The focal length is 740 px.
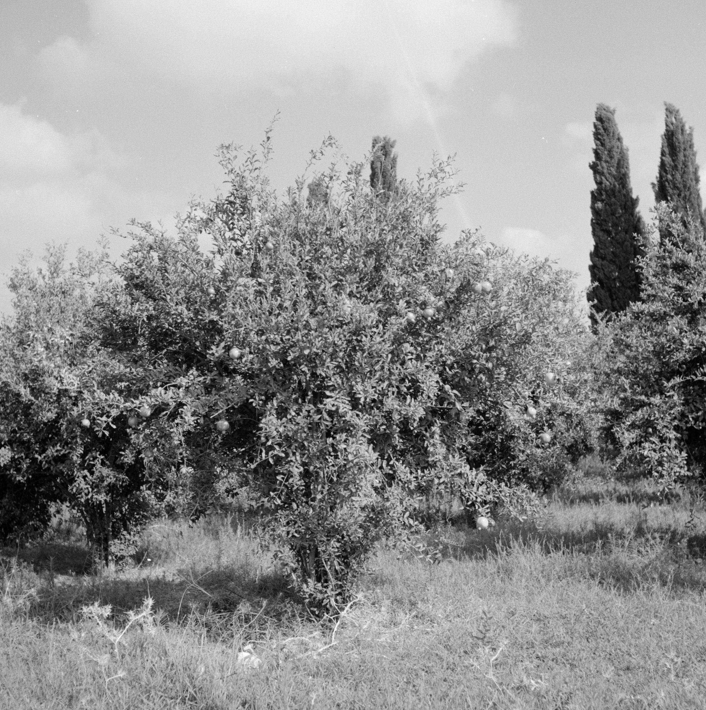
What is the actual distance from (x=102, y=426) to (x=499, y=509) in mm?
3244

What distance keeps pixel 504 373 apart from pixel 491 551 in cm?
400

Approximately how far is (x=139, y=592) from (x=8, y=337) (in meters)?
3.79

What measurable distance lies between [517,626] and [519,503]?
3.21ft

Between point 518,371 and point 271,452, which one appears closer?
point 271,452

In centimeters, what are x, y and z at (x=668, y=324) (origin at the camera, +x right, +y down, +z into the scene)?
(311, -30, 732)

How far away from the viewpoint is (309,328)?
514cm

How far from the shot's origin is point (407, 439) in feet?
19.5

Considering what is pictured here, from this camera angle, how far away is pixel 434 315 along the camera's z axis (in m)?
5.60

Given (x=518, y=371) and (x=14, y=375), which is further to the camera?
(x=14, y=375)

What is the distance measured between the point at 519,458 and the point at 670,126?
1758 cm

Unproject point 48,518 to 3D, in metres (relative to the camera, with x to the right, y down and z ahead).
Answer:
(-4.41, 2.36, 10.75)

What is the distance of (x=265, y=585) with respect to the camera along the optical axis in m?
7.47

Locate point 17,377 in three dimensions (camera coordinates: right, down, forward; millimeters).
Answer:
(-3992, 263, 8814)

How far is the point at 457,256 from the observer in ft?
19.9

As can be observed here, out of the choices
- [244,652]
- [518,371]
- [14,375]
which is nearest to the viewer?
[244,652]

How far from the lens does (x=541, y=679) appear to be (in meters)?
4.39

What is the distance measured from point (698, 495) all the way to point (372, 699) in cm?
733

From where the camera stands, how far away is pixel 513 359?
5831 mm

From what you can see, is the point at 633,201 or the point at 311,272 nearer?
the point at 311,272

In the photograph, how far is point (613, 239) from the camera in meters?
21.8

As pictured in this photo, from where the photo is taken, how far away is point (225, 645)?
539cm

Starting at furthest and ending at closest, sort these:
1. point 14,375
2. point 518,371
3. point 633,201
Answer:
point 633,201 > point 14,375 > point 518,371
